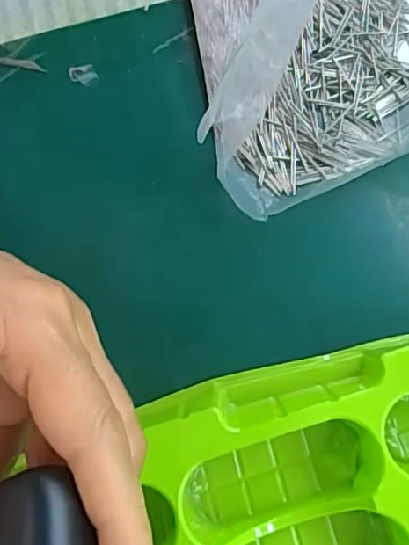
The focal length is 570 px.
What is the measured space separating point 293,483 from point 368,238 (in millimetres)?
104

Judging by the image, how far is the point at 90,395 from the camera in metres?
0.16

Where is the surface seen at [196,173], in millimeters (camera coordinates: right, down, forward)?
(-4, -46, 256)

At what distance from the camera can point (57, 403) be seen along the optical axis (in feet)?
0.52

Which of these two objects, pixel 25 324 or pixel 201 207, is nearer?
pixel 25 324

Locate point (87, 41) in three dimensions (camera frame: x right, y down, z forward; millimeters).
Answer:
(-60, -118, 279)

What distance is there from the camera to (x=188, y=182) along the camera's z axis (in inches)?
10.12

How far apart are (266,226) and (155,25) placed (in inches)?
4.82

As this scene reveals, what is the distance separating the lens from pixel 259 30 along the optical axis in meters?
0.26

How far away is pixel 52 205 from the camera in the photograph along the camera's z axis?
27.0cm

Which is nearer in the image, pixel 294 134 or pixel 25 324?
pixel 25 324

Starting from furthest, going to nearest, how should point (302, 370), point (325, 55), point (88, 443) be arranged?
point (325, 55), point (302, 370), point (88, 443)

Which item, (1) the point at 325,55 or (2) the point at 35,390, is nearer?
(2) the point at 35,390

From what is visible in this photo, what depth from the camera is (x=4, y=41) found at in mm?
281

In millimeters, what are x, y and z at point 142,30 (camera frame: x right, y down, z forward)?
(-32, -124, 278)

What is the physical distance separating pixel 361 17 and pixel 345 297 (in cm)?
13.9

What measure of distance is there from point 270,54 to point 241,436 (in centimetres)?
17.0

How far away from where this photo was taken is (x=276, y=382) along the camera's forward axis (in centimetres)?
23.7

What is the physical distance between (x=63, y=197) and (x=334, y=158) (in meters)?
0.13

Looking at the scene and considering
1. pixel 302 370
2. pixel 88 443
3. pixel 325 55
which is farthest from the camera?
pixel 325 55

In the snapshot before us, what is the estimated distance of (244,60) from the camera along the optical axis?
26.1 centimetres

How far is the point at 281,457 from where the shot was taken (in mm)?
237

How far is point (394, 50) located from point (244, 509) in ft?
0.71
